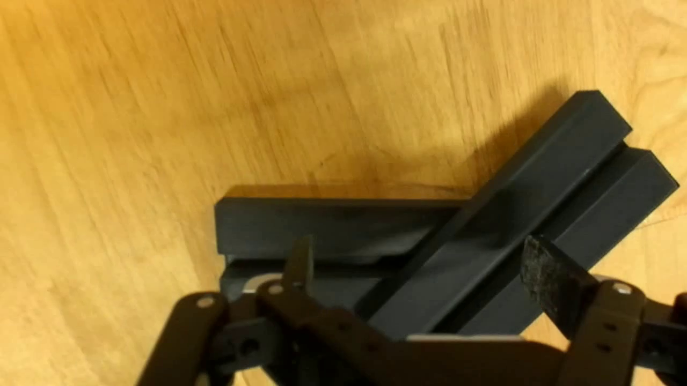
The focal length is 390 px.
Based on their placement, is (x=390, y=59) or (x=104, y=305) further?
(x=104, y=305)

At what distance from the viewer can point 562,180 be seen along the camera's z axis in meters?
0.18

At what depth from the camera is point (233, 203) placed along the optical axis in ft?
0.61

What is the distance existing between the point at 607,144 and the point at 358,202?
11.4 cm

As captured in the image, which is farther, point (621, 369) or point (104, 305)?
point (104, 305)

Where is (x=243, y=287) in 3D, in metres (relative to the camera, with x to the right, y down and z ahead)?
(-0.049, 0.045, 0.192)

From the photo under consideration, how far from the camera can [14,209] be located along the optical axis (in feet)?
0.64

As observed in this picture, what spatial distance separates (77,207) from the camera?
0.647 feet

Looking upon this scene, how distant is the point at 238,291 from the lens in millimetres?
192

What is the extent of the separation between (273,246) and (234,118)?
2.54 inches

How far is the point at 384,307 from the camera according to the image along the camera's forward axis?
192 millimetres

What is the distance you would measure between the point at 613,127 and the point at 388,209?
0.10 m

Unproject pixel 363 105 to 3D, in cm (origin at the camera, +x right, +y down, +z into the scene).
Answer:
(0.9, -4.4, 19.2)

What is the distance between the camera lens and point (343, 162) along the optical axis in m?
0.20

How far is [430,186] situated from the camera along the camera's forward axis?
0.20m

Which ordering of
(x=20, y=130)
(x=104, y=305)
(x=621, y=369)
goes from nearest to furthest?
1. (x=621, y=369)
2. (x=20, y=130)
3. (x=104, y=305)

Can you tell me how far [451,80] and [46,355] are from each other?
26.0 cm

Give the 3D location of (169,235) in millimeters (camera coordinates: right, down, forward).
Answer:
(-91, 21, 204)

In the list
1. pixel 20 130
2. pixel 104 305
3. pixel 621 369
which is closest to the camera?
pixel 621 369

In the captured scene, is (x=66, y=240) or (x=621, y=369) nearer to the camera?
(x=621, y=369)

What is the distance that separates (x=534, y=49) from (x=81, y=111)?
0.22 meters

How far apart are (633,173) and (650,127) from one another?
44 mm

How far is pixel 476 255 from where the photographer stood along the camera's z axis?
0.19 meters
